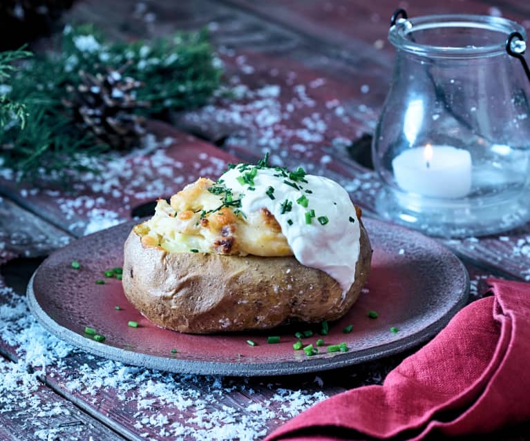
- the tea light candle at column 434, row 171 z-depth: 71.5 cm
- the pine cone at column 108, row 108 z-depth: 84.2 cm
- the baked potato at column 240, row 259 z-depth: 58.3 cm
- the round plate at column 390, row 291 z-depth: 63.1 cm
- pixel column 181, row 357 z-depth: 56.3 cm
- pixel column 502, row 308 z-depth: 58.2 cm
